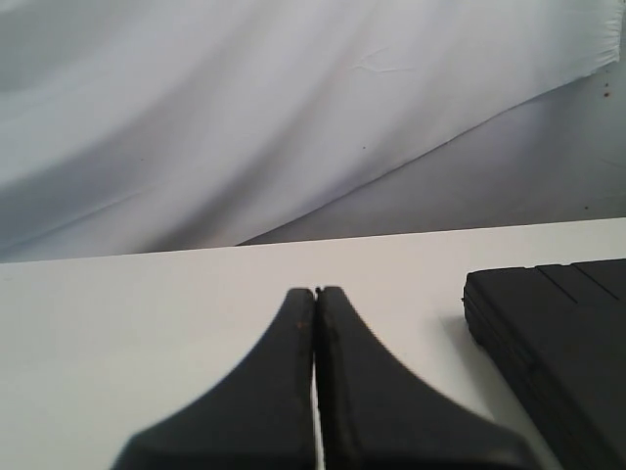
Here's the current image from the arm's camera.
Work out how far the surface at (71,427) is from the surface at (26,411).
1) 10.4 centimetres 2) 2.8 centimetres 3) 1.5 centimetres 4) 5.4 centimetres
4
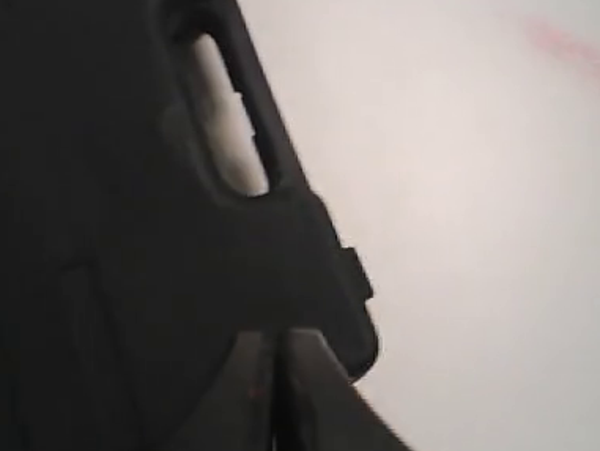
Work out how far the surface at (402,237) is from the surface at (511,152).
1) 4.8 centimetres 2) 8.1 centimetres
2
